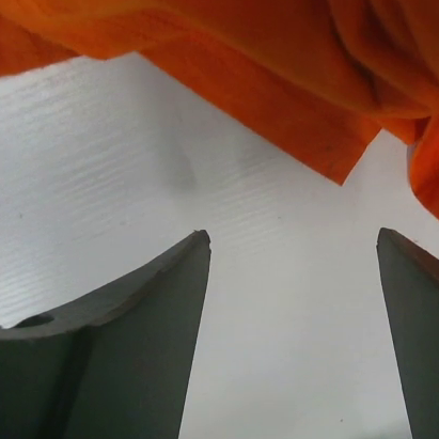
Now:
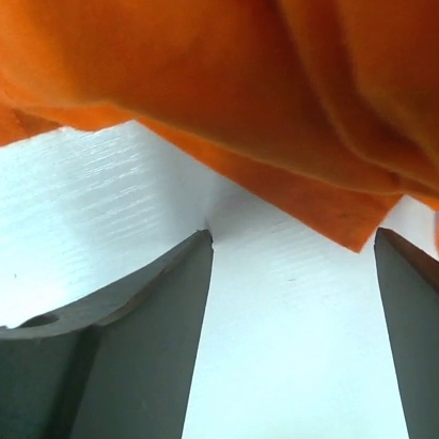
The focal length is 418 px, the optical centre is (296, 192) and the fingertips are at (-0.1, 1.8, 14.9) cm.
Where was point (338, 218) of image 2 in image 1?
[324, 151]
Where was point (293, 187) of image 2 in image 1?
[282, 120]
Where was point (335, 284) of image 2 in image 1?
[322, 222]
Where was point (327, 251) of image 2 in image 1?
[314, 186]
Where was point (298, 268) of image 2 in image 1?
[286, 205]
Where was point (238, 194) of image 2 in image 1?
[233, 129]
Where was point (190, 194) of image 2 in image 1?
[187, 130]
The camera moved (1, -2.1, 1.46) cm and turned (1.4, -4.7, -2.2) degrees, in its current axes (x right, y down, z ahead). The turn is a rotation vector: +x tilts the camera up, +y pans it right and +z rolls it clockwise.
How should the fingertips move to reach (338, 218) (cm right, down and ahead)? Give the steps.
Match in image 1: (324, 151)
Lens distortion: small
Without the rotation = (324, 151) rotated by (-1.4, 4.7, 2.2) degrees = (360, 163)
Parallax in y = 163 - 218 = -55 px
Pixels from centre = 163 - 192 = -29 px
Depth = (focal length * move down - pixels from centre * move ahead) / parallax = (418 * (-2.1) - (-29) * 1.46) / (-55) = (-877.8 - (-42.34)) / (-55) = -835.46 / (-55) = 15.2 cm
Right of the camera = (x - centre x) * depth / focal length = (338 - 296) * 15.2 / 418 = 1.5 cm
Down from the camera = (y - centre y) * depth / focal length = (218 - 192) * 15.2 / 418 = 0.9 cm
Offset = (right, down, depth) - fingertips = (1.5, 0.9, 15.2) - (-0.1, 1.8, 14.9) = (1.6, -0.9, 0.3) cm
Between the fingers? maybe
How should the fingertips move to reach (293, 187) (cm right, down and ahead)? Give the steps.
Match in image 1: (282, 120)
Lens distortion: small
Without the rotation = (282, 120) rotated by (-1.4, 4.7, 2.2) degrees = (319, 131)
Parallax in y = 131 - 187 = -56 px
Pixels from centre = 131 - 192 = -61 px
Depth = (focal length * move down - pixels from centre * move ahead) / parallax = (418 * (-2.1) - (-61) * 1.46) / (-56) = (-877.8 - (-89.06)) / (-56) = -788.74 / (-56) = 14.1 cm
Right of the camera = (x - centre x) * depth / focal length = (293 - 296) * 14.1 / 418 = -0.1 cm
Down from the camera = (y - centre y) * depth / focal length = (187 - 192) * 14.1 / 418 = -0.2 cm
Offset = (right, down, depth) - fingertips = (-0.1, -0.2, 14.1) - (-0.1, 1.8, 14.9) = (0.0, -2.0, -0.8) cm
Between the fingers? no
